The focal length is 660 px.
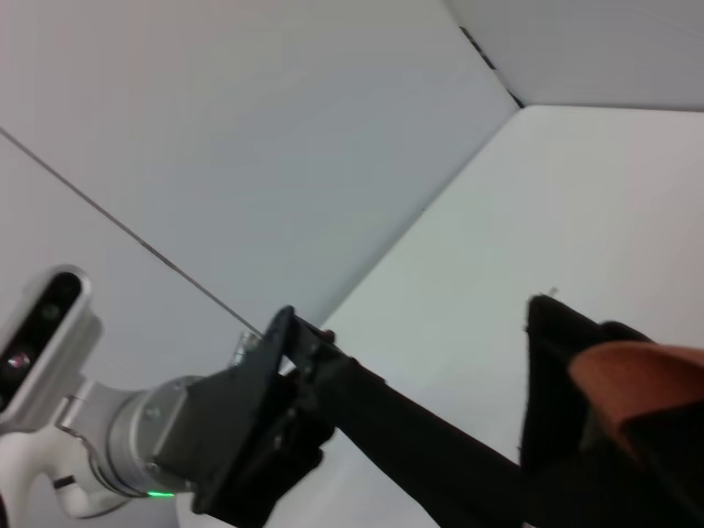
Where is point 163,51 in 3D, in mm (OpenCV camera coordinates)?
(-190, -208, 651)

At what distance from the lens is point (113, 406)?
34.2 centimetres

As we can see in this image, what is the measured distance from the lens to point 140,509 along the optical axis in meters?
0.75

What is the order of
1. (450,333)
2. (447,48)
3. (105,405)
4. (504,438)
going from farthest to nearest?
(447,48) > (450,333) > (504,438) > (105,405)

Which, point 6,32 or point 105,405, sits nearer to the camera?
point 105,405

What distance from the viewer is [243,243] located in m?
0.73

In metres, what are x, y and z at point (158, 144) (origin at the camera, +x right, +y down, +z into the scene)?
(-0.201, -0.122, 0.672)

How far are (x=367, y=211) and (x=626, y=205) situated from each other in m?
0.32

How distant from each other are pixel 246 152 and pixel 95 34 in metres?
0.18

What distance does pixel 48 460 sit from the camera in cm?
36.8

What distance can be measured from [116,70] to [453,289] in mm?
382

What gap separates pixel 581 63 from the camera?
2.095 ft

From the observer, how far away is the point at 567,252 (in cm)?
54.6

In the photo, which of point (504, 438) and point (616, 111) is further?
point (616, 111)

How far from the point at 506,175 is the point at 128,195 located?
38.9 cm

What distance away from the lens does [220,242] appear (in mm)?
721

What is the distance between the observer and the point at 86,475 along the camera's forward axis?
13.83 inches
